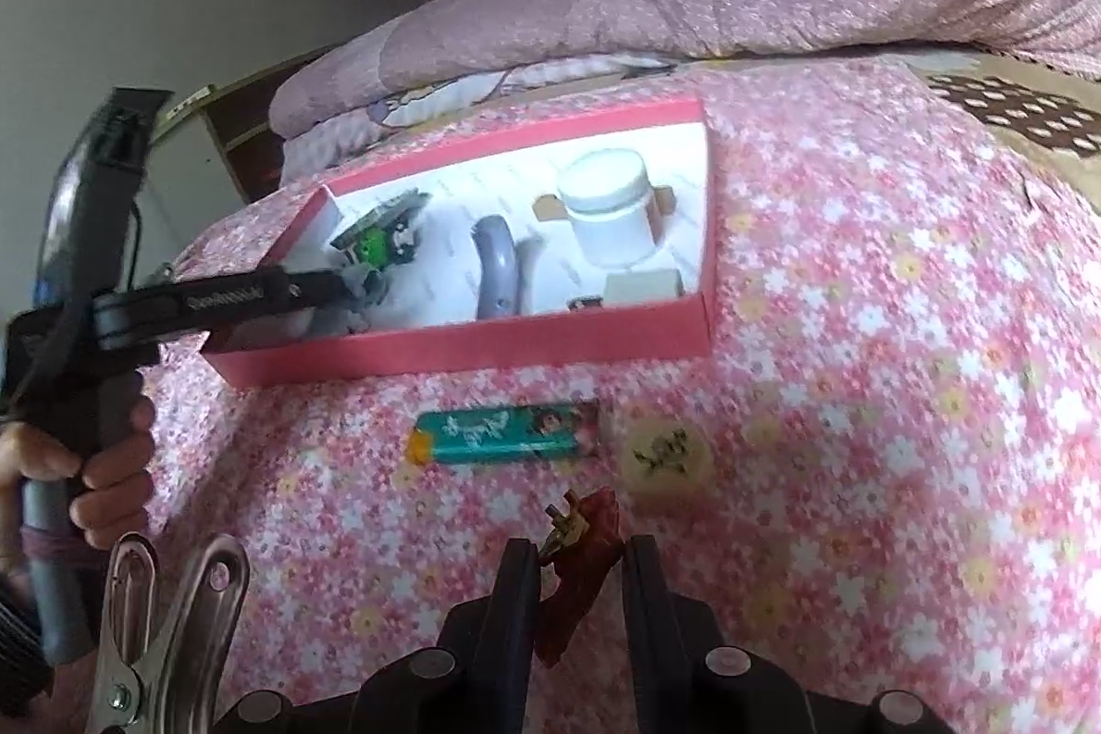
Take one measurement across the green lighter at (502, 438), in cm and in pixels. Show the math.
Real size ≈ 2.2 cm
Edge pixels: (500, 406), (504, 463)
Size in the image = √((504 − 500)² + (463 − 406)²) = 57 px
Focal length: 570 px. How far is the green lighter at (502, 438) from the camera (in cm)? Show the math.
Depth = focal length × real size / size in the image = 570 × 2.2 / 57 = 22.0 cm
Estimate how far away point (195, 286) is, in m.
0.17
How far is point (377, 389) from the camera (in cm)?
25.7
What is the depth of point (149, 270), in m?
1.31
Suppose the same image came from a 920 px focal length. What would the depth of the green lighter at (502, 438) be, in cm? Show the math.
Depth = focal length × real size / size in the image = 920 × 2.2 / 57 = 35.5 cm
